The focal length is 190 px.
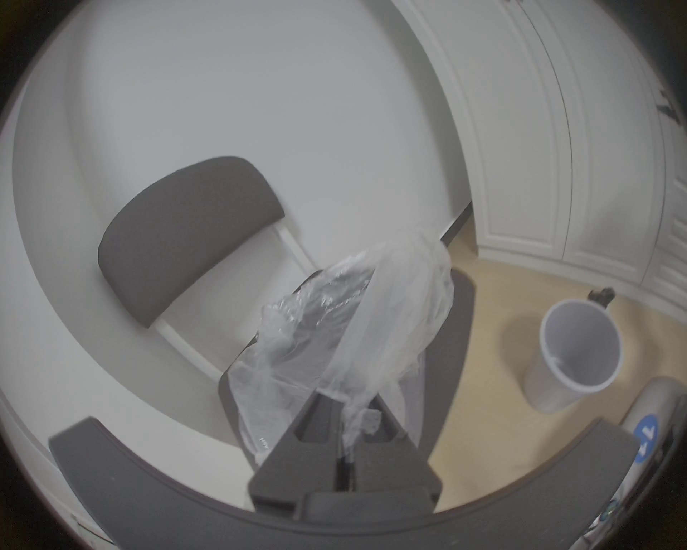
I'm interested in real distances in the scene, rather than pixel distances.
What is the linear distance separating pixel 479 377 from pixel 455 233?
0.859m

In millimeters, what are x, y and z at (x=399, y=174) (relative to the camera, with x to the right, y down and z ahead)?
(221, -404, 663)

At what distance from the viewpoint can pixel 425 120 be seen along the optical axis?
0.686 m

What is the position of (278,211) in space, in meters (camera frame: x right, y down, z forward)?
(-0.152, -0.149, 0.404)

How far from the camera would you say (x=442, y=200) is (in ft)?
2.874

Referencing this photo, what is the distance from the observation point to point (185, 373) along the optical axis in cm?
26.5

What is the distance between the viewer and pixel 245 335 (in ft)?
1.538

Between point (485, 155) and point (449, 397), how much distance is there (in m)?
0.771

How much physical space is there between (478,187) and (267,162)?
0.761 m

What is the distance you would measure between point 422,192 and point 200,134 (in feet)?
2.765

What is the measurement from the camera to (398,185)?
0.675 meters

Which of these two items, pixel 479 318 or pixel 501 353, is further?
pixel 479 318

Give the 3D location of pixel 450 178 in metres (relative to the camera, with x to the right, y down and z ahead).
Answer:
(0.607, -0.549, 0.886)

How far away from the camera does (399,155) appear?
2.105 ft

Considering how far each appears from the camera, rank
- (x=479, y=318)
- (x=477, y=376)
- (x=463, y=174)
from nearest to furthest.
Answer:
1. (x=477, y=376)
2. (x=479, y=318)
3. (x=463, y=174)

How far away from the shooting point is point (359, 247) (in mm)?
637

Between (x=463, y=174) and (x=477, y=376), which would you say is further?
(x=463, y=174)

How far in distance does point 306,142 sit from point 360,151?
0.639ft

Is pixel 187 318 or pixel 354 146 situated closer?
pixel 187 318

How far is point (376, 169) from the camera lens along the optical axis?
1.964 ft

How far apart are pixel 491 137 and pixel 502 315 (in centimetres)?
63.7

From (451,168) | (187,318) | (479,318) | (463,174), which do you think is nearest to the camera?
(187,318)

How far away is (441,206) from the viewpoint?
2.894 ft
